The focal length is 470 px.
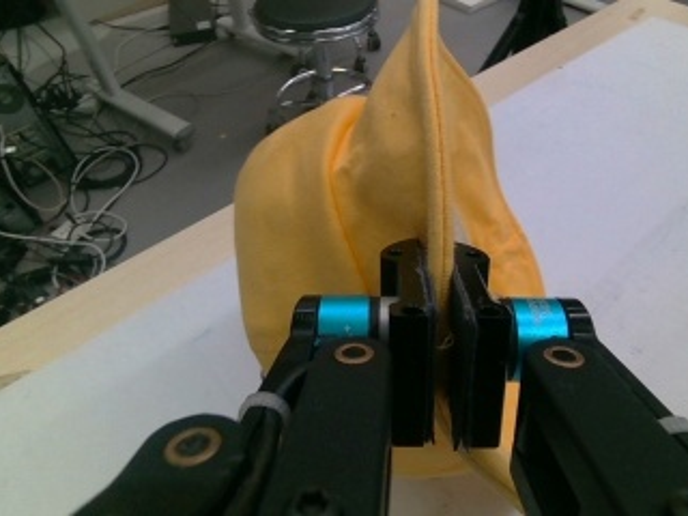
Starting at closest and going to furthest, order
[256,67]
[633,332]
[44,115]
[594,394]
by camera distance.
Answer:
1. [594,394]
2. [633,332]
3. [44,115]
4. [256,67]

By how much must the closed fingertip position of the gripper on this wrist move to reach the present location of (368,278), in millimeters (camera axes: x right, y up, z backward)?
(-11, 1, -38)

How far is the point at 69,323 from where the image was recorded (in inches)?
14.13

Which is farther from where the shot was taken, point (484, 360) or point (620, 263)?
point (620, 263)

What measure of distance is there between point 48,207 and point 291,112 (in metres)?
0.74

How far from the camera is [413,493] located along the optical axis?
0.799 feet

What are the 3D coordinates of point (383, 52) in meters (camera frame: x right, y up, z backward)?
(0.157, 0.796, -1.799)

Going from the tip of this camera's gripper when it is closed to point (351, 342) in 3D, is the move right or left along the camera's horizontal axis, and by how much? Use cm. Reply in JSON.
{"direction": "left", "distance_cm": 1.8}

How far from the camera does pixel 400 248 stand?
0.11 m

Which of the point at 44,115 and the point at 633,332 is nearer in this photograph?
the point at 633,332

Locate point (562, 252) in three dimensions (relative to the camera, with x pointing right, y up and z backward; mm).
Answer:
(163, 4, -336)

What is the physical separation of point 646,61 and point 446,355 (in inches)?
22.34

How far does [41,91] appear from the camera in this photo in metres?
1.71

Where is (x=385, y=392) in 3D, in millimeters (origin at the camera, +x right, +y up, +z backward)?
(6, -18, -63)

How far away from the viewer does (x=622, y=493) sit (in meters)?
0.04

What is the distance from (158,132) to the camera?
157.9 centimetres

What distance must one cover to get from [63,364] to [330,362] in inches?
12.13

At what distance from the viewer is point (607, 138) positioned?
415 millimetres

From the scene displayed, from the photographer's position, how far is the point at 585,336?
77 millimetres

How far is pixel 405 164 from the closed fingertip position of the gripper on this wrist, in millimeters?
33

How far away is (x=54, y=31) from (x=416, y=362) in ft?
8.63

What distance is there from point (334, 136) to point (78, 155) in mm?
1624

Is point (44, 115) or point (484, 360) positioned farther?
point (44, 115)

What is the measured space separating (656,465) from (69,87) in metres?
2.08

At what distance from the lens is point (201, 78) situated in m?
1.79

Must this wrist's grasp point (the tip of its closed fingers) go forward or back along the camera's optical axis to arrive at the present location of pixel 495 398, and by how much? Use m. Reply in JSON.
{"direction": "back", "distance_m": 0.032}

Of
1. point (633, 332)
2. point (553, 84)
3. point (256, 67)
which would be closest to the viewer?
point (633, 332)
